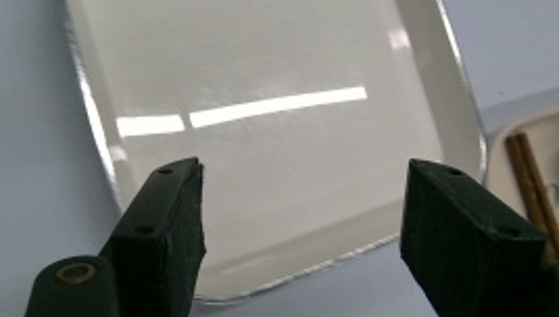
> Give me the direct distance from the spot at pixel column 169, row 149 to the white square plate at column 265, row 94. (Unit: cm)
4.4 centimeters
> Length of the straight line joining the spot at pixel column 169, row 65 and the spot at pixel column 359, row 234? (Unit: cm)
9.7 centimeters
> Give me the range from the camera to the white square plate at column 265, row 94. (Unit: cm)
17.8 centimeters
